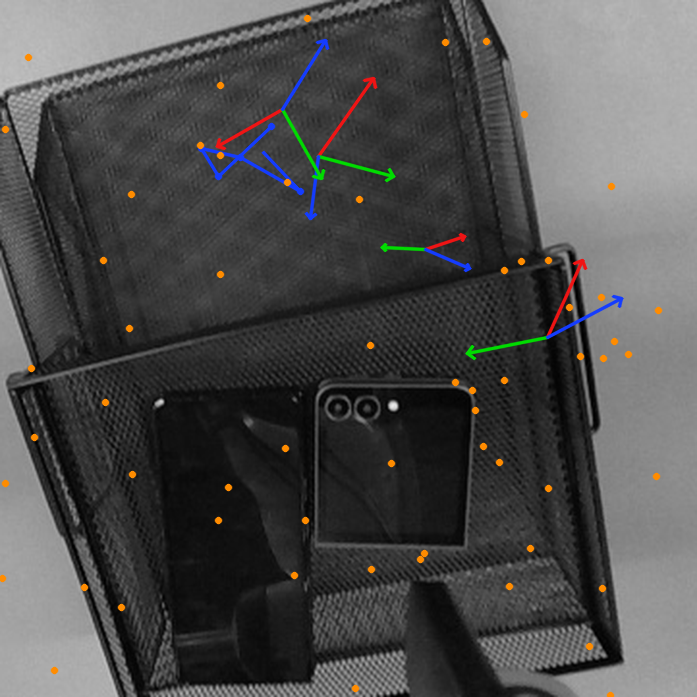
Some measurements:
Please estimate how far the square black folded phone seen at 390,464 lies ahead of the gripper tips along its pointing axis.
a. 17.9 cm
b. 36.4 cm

a.

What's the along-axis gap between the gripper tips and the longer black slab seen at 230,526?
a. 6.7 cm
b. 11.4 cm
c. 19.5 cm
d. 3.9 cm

c.

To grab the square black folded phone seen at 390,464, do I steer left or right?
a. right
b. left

a.

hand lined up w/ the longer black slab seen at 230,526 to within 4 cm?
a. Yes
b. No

b.

